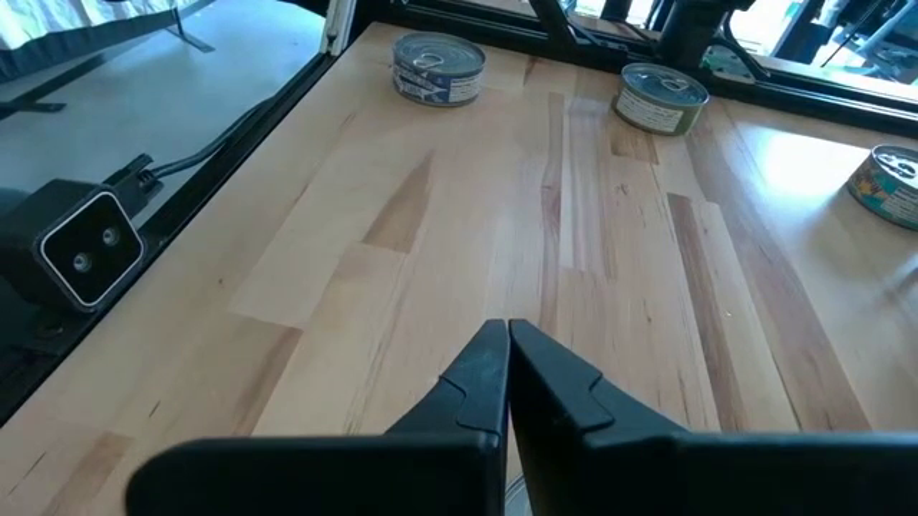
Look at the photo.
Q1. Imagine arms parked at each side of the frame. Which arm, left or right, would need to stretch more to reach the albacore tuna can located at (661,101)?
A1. left

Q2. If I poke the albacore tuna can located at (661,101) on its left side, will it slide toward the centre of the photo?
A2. no

